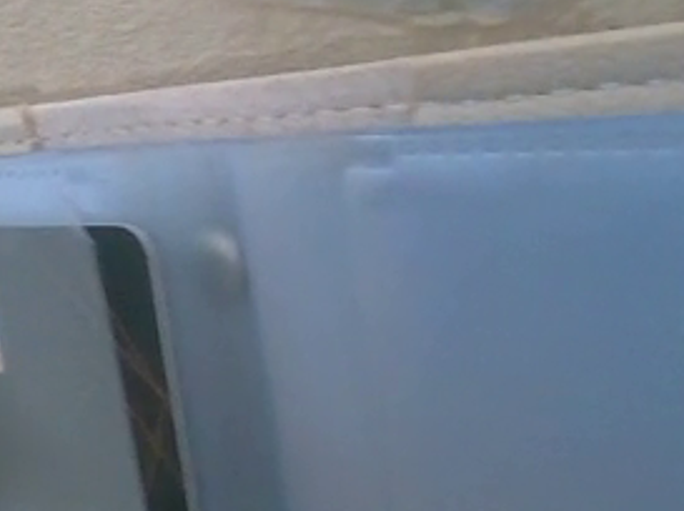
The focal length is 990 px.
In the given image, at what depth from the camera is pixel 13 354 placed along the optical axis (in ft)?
0.341

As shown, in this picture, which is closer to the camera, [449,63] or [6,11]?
[449,63]

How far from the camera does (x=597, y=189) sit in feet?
0.232

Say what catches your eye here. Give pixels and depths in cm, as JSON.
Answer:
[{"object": "black card", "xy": [159, 499], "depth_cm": 10.0}]

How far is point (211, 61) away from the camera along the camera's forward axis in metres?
0.085

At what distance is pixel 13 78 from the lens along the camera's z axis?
0.324ft

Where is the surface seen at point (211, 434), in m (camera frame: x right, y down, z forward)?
(-0.013, 0.018, 0.097)

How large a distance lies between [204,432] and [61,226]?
25mm

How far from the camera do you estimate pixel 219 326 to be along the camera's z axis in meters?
0.092

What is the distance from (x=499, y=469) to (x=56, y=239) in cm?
4.8

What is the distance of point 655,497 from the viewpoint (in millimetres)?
76

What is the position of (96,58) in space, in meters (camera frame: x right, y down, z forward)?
(-0.023, -0.019, 0.092)

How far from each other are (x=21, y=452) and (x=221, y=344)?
1.25 inches

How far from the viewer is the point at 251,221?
8.7cm

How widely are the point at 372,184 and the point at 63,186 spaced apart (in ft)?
0.116

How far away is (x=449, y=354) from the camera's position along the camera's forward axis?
0.265 feet

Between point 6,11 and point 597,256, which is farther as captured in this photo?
point 6,11

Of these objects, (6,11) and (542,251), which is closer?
(542,251)
